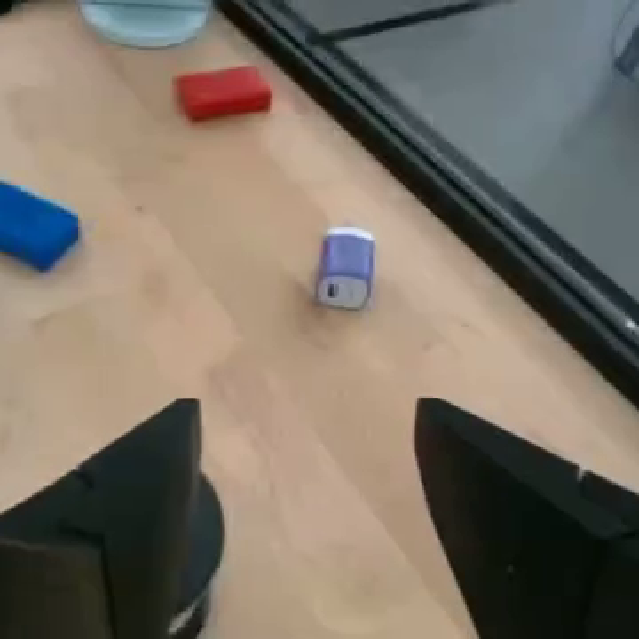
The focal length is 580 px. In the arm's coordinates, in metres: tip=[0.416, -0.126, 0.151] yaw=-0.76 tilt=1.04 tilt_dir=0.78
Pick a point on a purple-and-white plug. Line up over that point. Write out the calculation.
Purple-and-white plug: at (345, 283)
Spot straight below the gripper: (255, 608)
Offset right in the picture: about 0.046 m
Offset up in the picture: about 0.151 m
Picture right, in the arm's axes = (cos(yaw), sin(yaw)) = (cos(-0.76), sin(-0.76)) = (0.725, -0.689)
Picture up, in the arm's axes = (-sin(yaw), cos(yaw)) = (0.689, 0.725)
Move = offset right * picture right + offset up * picture up = 0.046 * (0.725, -0.689) + 0.151 * (0.689, 0.725) = (0.137, 0.078) m
Goal = tip + move = (0.416, -0.126) + (0.137, 0.078) = (0.553, -0.048) m
Distance to move = sqrt(0.137^2 + 0.078^2) = 0.158 m
Lined up before the move (within 0.02 m)? 0.158 >= 0.02, so no
